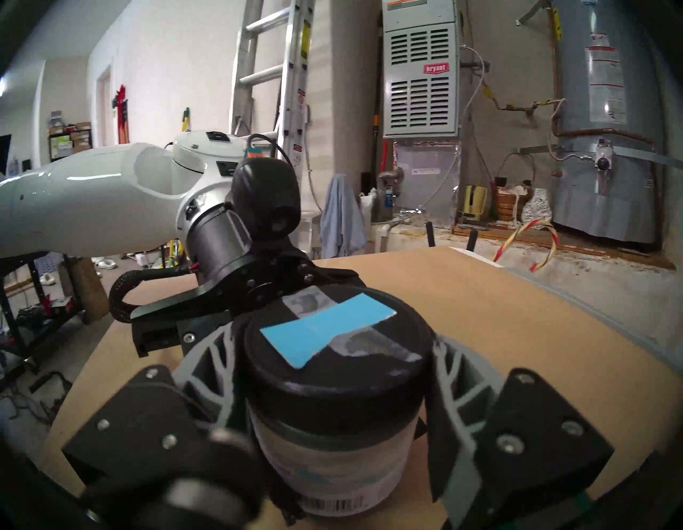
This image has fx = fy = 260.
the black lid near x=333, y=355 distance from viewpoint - 8.2 centimeters
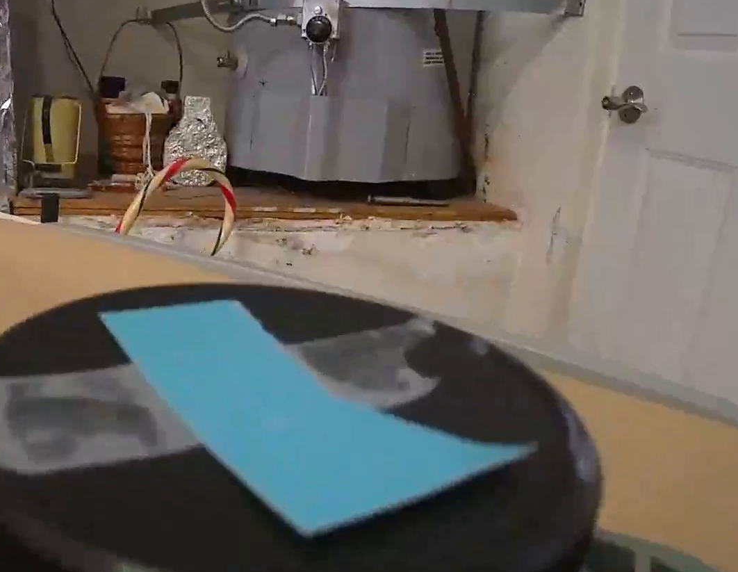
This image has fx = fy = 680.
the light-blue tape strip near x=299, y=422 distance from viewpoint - 6.9 centimeters
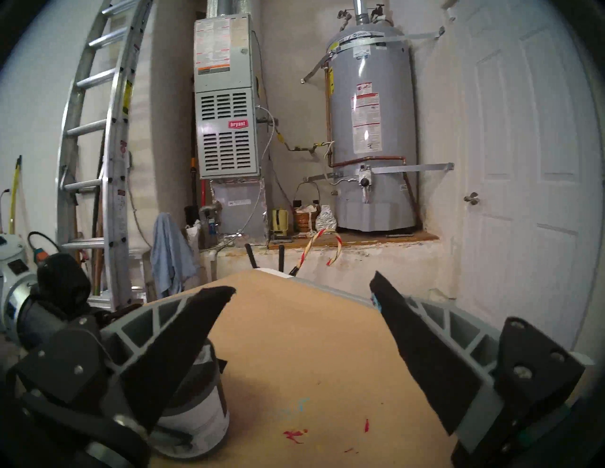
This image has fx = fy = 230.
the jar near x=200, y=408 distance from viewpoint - 12.7 centimeters
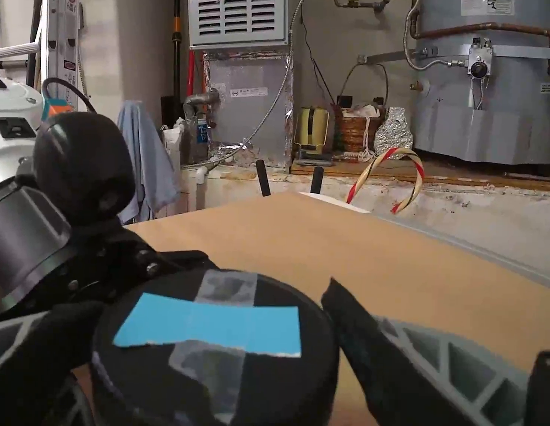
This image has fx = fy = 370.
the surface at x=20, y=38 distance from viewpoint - 129.9 centimeters
